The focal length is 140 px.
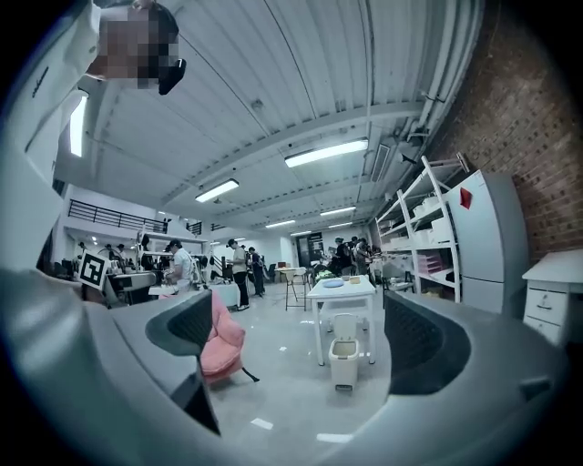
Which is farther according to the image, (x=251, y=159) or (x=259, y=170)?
(x=259, y=170)

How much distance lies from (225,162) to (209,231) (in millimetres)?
3086

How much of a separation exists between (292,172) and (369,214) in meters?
3.363

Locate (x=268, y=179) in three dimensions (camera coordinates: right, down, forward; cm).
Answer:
(-59.9, -110.9, 305.7)

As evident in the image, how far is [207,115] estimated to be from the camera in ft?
4.252

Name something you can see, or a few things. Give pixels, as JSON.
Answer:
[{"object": "bin", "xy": [343, 366]}]

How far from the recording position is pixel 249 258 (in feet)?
11.511

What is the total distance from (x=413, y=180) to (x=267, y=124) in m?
3.150

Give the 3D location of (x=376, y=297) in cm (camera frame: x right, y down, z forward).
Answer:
(191.3, 161.8, 271.6)

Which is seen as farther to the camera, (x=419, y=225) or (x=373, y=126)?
(x=419, y=225)

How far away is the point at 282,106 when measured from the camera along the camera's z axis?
1.400 m

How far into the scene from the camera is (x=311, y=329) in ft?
6.216

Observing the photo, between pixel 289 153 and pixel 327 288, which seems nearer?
pixel 327 288

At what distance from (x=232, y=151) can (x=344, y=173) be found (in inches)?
97.64

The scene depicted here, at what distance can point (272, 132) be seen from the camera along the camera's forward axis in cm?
179.9

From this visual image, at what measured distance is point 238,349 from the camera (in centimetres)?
87.0

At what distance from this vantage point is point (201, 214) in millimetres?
4234

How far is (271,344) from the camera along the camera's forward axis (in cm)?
153.2
